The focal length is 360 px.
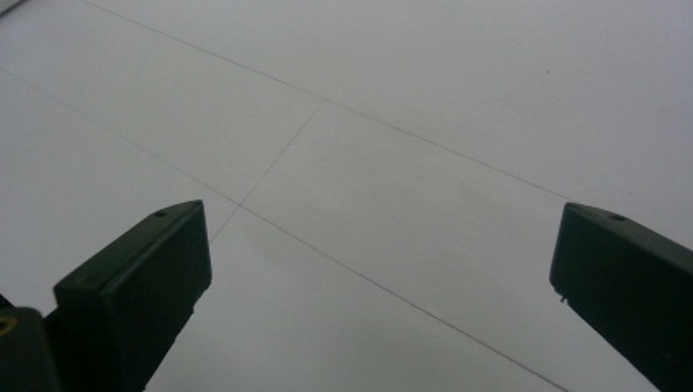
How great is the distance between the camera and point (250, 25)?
28.8 centimetres

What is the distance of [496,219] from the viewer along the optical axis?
194 millimetres

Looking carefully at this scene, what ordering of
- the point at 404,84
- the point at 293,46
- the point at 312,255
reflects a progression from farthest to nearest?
the point at 293,46 → the point at 404,84 → the point at 312,255

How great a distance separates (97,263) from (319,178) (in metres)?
0.158

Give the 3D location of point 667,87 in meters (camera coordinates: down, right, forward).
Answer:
(-0.069, 0.204, 0.224)

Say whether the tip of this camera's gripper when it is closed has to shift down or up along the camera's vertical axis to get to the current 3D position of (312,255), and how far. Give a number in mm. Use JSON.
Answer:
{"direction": "down", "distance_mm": 26}

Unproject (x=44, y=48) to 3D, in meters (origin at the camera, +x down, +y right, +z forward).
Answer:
(-0.123, -0.252, 0.295)

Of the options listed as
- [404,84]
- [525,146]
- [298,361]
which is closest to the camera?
[298,361]

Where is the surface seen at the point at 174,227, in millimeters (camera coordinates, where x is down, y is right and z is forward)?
(7, -36, 75)

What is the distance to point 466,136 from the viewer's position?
8.67 inches

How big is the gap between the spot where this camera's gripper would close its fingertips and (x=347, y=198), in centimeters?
9.5

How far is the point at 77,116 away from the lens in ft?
0.838

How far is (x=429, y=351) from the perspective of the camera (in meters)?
0.166

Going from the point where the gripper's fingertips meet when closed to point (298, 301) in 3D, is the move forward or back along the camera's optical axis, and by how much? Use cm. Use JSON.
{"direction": "forward", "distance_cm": 7.0}

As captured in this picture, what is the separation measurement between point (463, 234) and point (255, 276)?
4.48 inches

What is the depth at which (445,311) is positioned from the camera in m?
0.174

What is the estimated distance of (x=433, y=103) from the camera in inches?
9.23

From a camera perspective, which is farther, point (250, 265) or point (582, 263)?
point (250, 265)

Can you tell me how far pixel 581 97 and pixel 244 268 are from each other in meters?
0.233

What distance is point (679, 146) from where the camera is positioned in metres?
0.204

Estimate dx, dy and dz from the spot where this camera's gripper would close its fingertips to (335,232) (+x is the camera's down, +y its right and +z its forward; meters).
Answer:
(0.014, -0.014, 0.086)

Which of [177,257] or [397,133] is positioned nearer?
[177,257]

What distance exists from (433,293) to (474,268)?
0.083 ft

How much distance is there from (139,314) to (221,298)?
13.2cm

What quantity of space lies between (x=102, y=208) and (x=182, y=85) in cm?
10.4

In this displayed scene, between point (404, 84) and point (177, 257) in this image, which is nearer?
point (177, 257)

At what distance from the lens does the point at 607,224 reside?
78mm
